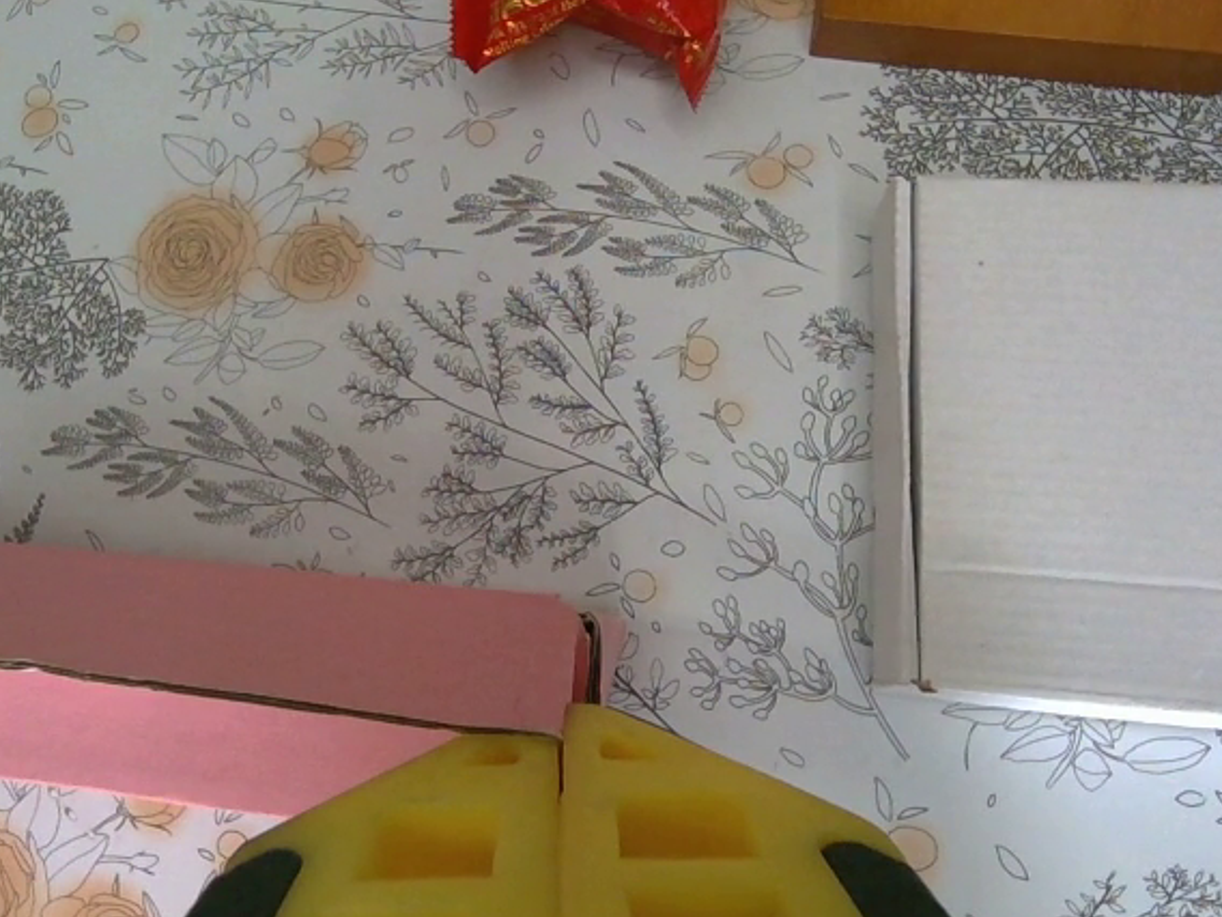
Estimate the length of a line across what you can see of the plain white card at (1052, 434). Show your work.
Actual size: about 12.7 cm
Edges: (1050, 701), (1055, 184)
Size in the image = sqrt((1055 - 1050)^2 + (701 - 184)^2) = 517 px
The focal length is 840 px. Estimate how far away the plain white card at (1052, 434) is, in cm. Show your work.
Distance from the camera = focal length * actual size / size in the image = 840 * 12.7 / 517 = 20.6 cm
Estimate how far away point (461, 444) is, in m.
0.245
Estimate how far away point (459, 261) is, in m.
0.257
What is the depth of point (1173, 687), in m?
0.186
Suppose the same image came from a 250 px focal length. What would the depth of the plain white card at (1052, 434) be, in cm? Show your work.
Distance from the camera = focal length * actual size / size in the image = 250 * 12.7 / 517 = 6.1 cm
